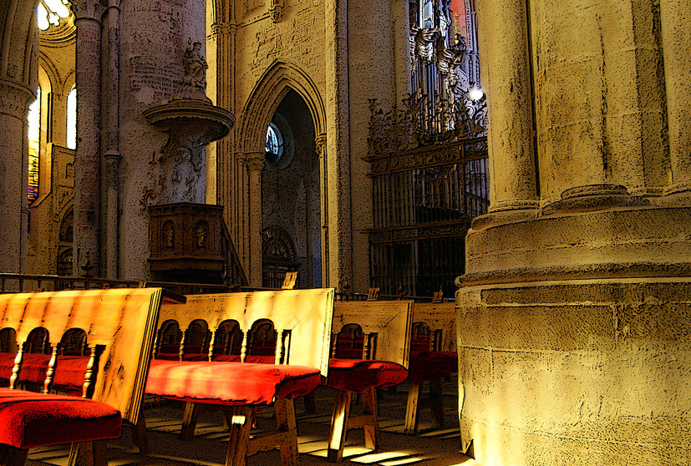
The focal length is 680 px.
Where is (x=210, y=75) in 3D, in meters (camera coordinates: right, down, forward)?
(-3.69, -4.23, 18.22)

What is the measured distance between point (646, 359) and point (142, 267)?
754 centimetres

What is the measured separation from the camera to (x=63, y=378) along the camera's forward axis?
10.7 ft

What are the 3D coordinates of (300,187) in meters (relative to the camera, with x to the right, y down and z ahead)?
(-1.51, -1.45, 21.91)

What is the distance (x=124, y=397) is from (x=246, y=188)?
51.3ft

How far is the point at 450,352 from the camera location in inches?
192

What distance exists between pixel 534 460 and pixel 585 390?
405mm

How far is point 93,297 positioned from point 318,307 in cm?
122

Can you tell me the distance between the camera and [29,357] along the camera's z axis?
3.84 meters

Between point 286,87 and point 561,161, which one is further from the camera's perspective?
point 286,87

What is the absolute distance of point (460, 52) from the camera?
17901 millimetres

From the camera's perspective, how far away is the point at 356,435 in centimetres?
441

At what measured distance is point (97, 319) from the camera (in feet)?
7.57

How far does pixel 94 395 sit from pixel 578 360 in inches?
80.1

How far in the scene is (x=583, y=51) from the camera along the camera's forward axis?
136 inches

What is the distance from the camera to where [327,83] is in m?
14.4

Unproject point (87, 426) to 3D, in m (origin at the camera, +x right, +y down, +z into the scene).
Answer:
(-0.75, 0.56, 1.90)

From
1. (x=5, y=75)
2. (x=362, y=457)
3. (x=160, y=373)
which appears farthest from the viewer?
(x=5, y=75)

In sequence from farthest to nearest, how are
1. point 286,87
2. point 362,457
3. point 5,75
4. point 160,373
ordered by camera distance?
point 286,87, point 5,75, point 362,457, point 160,373

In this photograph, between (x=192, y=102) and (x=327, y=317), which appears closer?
(x=327, y=317)

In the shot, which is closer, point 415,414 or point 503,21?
point 503,21

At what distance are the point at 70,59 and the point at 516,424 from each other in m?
21.0

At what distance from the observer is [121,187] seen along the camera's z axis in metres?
9.45
